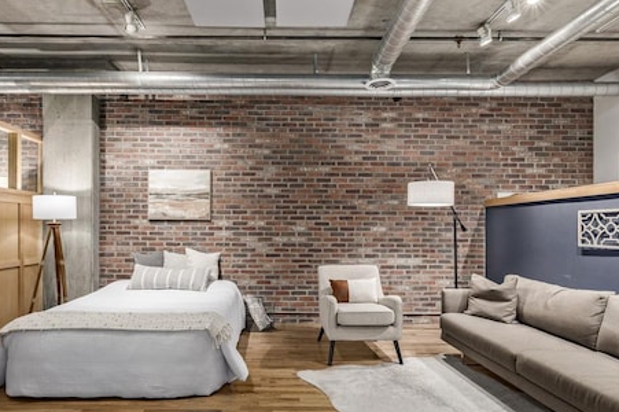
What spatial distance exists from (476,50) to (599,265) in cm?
262

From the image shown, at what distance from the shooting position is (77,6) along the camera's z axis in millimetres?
3981

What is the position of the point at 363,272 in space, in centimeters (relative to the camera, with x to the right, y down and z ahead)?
(59, 75, 505)

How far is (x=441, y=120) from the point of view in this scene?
6.19 metres

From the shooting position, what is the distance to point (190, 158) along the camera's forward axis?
19.3ft

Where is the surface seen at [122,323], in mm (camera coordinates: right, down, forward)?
(-1418, 891, 3311)

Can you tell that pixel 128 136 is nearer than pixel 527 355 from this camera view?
No

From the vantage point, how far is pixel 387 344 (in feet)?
16.3

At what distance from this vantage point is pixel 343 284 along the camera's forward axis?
15.5 ft

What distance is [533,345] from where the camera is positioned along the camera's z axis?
3.39 meters

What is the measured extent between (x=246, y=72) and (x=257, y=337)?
3.22 meters

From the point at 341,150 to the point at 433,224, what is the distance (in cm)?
158

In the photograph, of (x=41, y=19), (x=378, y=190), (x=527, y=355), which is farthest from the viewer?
(x=378, y=190)

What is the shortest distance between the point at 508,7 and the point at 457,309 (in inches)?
111

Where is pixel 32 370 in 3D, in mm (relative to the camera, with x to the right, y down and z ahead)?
(-2065, 1221, 3193)

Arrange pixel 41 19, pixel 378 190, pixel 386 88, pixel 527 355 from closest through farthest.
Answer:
pixel 527 355 → pixel 41 19 → pixel 386 88 → pixel 378 190

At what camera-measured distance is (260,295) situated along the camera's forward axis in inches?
231

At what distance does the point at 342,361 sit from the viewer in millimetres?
4296

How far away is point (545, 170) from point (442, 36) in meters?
2.61

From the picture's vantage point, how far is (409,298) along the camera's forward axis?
606 centimetres

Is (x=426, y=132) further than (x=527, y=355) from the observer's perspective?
Yes

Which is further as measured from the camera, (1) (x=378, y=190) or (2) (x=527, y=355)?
(1) (x=378, y=190)

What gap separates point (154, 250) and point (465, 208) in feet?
13.8
